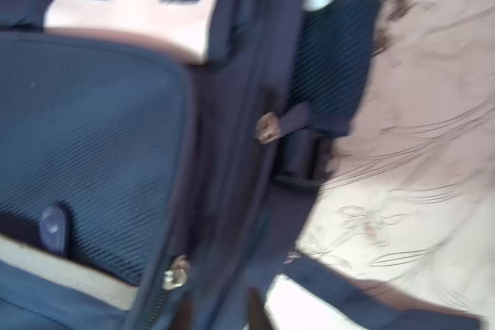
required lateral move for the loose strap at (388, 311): Right
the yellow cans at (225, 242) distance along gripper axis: Not in view
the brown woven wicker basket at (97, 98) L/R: Not found
